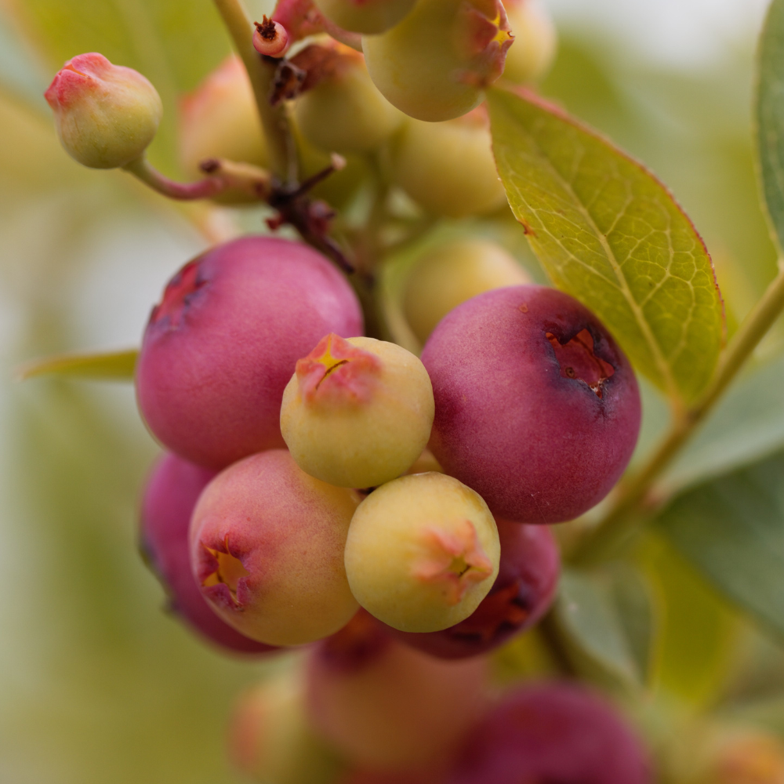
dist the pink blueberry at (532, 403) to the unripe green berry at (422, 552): 0.4 inches
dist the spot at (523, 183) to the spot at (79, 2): 2.0 inches
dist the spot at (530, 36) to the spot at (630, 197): 1.0 inches
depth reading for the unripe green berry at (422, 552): 2.9 inches
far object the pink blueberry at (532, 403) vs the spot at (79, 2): The spot at (79, 2)
